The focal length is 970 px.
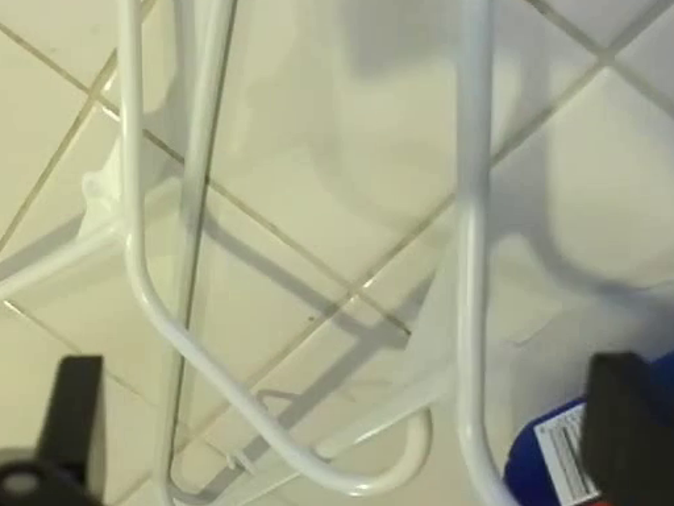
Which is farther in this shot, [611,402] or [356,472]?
[356,472]

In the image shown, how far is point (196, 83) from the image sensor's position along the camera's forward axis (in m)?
0.310

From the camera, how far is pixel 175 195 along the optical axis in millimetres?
338

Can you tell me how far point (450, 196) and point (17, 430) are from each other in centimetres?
24.4

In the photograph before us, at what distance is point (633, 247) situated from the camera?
31.0 centimetres

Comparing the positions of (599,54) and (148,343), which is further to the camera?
(148,343)

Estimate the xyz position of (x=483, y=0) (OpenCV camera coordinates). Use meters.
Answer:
(0.039, -0.069, 0.276)

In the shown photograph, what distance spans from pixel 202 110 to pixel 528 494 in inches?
6.38

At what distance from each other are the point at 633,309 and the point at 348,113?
10.9 cm

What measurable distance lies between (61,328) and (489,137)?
19.4 centimetres

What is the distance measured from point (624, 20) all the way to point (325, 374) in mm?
165

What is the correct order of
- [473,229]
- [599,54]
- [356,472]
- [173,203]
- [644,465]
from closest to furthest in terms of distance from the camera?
[644,465]
[599,54]
[473,229]
[173,203]
[356,472]

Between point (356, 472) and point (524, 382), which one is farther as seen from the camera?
point (356, 472)

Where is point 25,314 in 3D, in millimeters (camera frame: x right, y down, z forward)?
(-130, 26, 390)

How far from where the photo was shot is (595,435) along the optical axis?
0.170m

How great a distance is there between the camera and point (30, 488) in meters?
0.110

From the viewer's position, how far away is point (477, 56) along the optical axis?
28.6 cm

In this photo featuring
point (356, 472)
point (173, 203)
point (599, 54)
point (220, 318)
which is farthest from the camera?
point (356, 472)

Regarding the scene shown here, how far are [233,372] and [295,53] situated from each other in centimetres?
13.9

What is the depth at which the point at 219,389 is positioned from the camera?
373 millimetres

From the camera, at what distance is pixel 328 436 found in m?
0.389

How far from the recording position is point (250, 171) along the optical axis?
325mm

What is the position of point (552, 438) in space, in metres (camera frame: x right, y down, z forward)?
(0.066, 0.058, 0.317)
